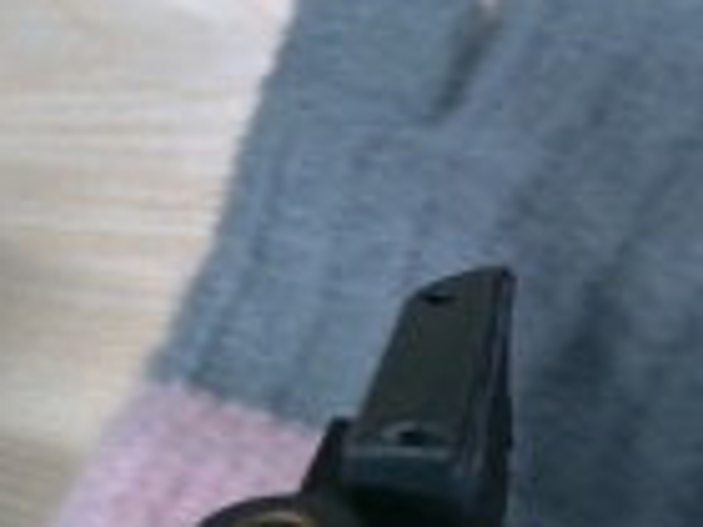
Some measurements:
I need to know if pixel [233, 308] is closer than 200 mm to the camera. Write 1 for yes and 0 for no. 1
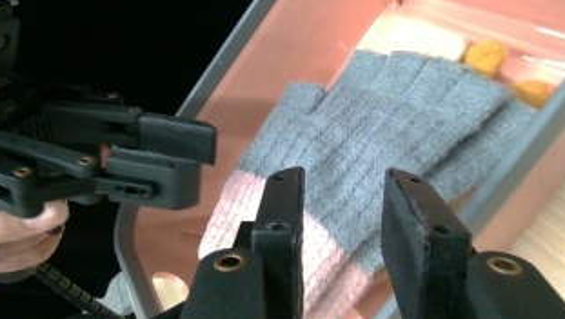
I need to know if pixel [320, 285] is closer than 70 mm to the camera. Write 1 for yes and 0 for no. 0
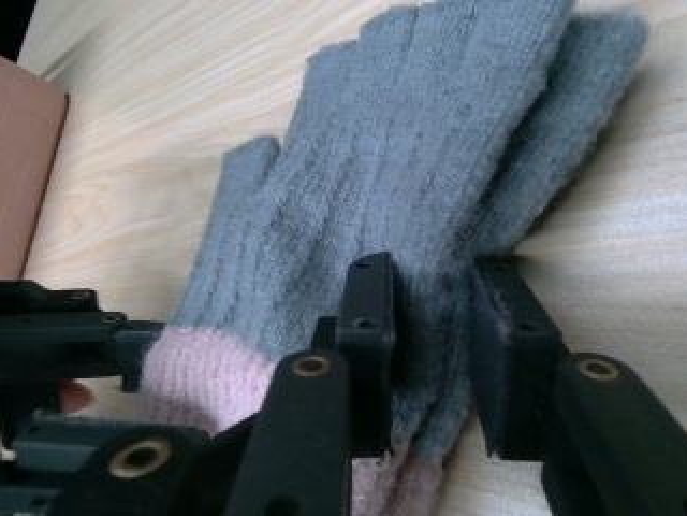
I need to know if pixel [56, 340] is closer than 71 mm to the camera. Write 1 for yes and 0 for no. 0
